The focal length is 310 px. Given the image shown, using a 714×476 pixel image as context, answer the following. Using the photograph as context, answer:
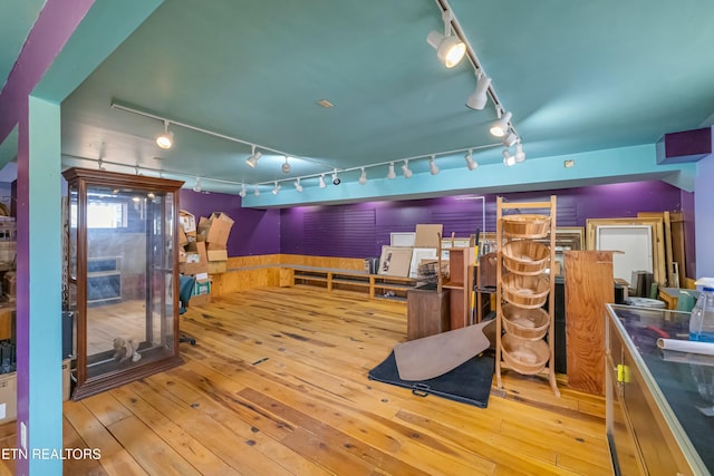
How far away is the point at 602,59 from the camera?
6.39 ft

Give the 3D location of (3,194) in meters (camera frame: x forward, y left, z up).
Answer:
(3.86, 4.44, 0.55)

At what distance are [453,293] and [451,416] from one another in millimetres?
1817

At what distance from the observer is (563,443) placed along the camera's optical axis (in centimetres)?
206

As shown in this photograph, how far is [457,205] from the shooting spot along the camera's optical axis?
5.94 m

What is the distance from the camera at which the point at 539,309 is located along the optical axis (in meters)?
2.83

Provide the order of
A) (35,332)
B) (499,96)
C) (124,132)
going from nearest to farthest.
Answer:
(35,332)
(499,96)
(124,132)

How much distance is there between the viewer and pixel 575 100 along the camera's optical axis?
2.54 meters

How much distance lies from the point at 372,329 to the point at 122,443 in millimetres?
3103

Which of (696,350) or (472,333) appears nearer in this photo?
(696,350)

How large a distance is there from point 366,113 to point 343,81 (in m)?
0.61

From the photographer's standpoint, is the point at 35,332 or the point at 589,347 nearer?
the point at 35,332

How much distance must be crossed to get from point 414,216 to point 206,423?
5144 mm

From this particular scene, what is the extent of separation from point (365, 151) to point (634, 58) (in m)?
2.68

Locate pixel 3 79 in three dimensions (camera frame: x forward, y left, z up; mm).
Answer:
(2029, 2339, 1049)

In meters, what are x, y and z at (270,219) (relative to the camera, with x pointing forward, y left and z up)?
(8.73, 2.47, 0.54)

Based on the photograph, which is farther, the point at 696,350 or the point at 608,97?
the point at 608,97

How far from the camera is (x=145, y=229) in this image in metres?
3.47

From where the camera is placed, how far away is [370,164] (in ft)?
15.7

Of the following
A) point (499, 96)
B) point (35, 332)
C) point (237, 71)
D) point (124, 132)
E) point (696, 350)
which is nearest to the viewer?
point (696, 350)

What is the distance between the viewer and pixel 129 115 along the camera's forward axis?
2814mm

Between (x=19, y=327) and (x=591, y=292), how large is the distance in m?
4.04

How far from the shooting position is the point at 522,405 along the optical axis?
8.32 feet
